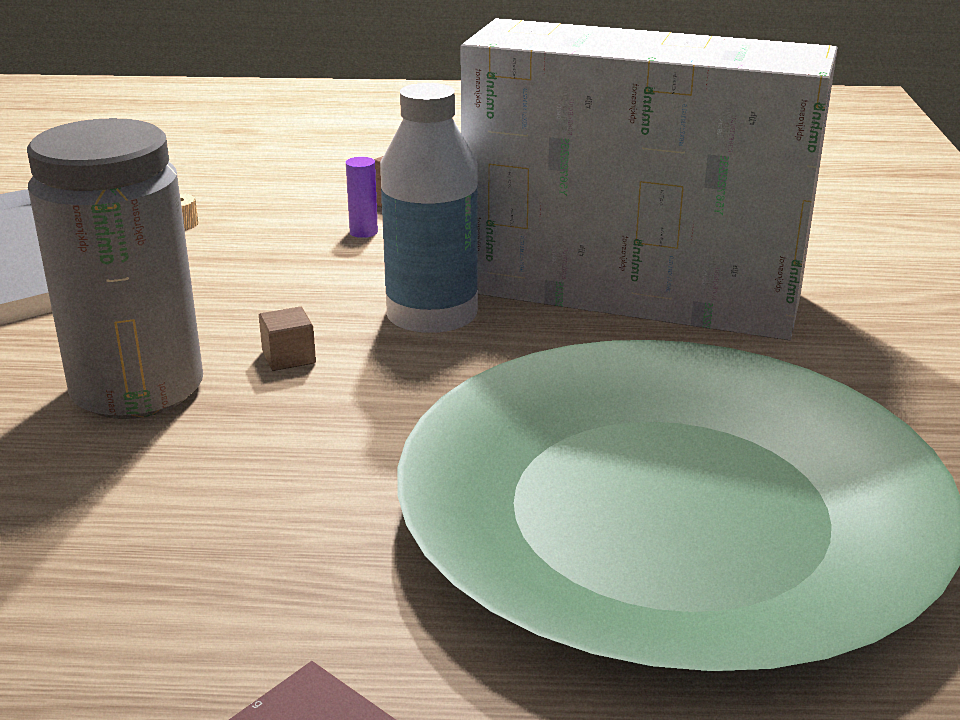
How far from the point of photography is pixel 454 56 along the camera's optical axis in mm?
3279

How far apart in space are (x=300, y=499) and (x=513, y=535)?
10.3 centimetres

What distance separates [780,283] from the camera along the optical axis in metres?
0.671

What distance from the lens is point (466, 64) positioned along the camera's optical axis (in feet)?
2.192

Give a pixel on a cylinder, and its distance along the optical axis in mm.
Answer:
(361, 196), 798 mm

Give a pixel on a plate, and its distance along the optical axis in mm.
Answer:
[681, 505], 542 mm

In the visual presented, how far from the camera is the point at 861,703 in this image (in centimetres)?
44.2

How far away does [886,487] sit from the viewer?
1.766ft

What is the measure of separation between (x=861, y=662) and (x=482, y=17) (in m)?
2.950

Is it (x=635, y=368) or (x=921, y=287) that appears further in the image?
(x=921, y=287)

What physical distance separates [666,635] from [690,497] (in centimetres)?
10.4

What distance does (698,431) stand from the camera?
595 mm

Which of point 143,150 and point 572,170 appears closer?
point 143,150

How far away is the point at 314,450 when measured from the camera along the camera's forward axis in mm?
587

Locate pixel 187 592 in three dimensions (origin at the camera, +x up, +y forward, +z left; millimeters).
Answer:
(-97, 496, 122)

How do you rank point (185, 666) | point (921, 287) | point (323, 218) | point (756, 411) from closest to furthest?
1. point (185, 666)
2. point (756, 411)
3. point (921, 287)
4. point (323, 218)

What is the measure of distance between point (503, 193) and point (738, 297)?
14.9 cm

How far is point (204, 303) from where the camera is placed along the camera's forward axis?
727 mm

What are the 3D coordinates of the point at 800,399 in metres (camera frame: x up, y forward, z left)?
(-0.020, 0.599, -0.161)
